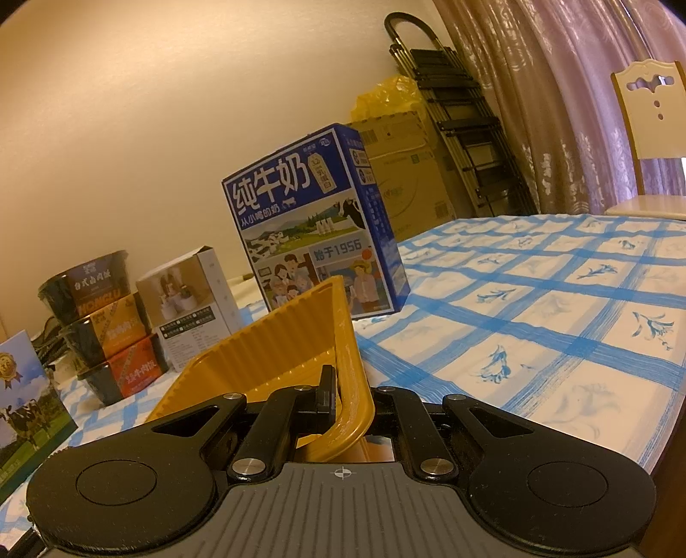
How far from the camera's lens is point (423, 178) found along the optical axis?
3.123 ft

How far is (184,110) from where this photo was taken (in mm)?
1116

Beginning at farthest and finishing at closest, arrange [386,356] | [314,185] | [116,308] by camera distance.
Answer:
[116,308]
[314,185]
[386,356]

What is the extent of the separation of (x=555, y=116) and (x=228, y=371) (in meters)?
1.729

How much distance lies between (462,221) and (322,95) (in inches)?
36.65

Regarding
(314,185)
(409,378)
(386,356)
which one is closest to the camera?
(409,378)

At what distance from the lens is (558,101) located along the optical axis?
1.073 meters

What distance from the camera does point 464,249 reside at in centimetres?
64.4

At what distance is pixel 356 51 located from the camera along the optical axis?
4.327ft

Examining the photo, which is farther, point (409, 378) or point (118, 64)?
point (118, 64)

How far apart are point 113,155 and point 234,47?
761mm

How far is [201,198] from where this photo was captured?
1207 mm

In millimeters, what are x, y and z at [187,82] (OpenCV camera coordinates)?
(-709, -980, 1093)

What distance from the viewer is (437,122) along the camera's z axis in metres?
1.334

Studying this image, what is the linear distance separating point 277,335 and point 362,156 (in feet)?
0.951

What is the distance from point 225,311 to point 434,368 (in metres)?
0.376

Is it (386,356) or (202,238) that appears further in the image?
(202,238)

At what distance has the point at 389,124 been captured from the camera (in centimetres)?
88.4

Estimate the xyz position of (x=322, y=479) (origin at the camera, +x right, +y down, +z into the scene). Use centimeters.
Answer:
(-0.4, 3.5, 5.4)

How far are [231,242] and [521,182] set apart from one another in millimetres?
1562

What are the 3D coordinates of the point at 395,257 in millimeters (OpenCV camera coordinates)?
(82, -61, 485)

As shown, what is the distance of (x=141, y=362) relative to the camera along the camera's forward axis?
1.669 ft

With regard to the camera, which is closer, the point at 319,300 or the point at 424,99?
the point at 319,300
